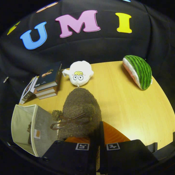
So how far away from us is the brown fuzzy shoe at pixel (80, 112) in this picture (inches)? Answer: 4.9 in.
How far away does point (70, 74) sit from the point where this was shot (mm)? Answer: 489 mm.
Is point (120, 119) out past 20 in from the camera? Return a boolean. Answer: False
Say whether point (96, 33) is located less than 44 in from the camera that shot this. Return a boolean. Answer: True
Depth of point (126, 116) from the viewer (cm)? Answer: 30.7 cm.
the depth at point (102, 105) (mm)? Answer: 382 mm.
